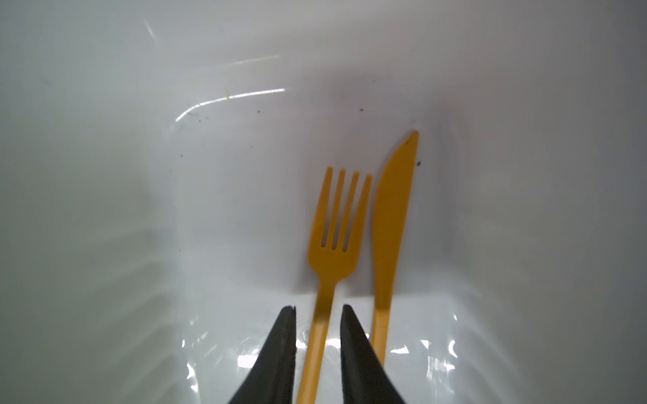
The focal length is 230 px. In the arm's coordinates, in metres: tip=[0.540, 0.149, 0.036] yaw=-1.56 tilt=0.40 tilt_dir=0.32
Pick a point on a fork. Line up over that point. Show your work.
Fork: pixel (333, 261)
Spot straight below the gripper: (318, 306)
Gap right in the picture ≈ 0.007 m
Gap up in the picture ≈ 0.022 m
Picture right, in the arm's axes = (cos(yaw), sin(yaw)) = (cos(-1.56), sin(-1.56)) = (0.011, -1.000)
Picture up, in the arm's axes = (-sin(yaw), cos(yaw)) = (1.000, 0.011)
Move = gap right × picture right + gap up × picture up = 0.007 × (0.011, -1.000) + 0.022 × (1.000, 0.011) = (0.022, -0.007) m
New position = tip + move = (0.540, 0.149) + (0.022, -0.007) = (0.562, 0.142) m
Distance to move = √(0.022² + (-0.007)²) = 0.023 m
Lined up to begin with (within 0.02 m)? 0.023 ≥ 0.02, so no
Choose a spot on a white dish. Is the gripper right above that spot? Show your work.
White dish: pixel (160, 195)
Spot straight below the gripper: (318, 306)
Gap right in the picture ≈ -0.071 m
Gap up in the picture ≈ 0.049 m
Picture right, in the arm's axes = (cos(yaw), sin(yaw)) = (cos(-1.56), sin(-1.56)) = (0.011, -1.000)
Picture up, in the arm's axes = (-sin(yaw), cos(yaw)) = (1.000, 0.011)
Move = gap right × picture right + gap up × picture up = -0.071 × (0.011, -1.000) + 0.049 × (1.000, 0.011) = (0.048, 0.072) m
New position = tip + move = (0.540, 0.149) + (0.048, 0.072) = (0.588, 0.221) m
Distance to move = √(0.048² + 0.072²) = 0.087 m
Lined up (within 0.02 m)? 0.087 ≥ 0.02, so no
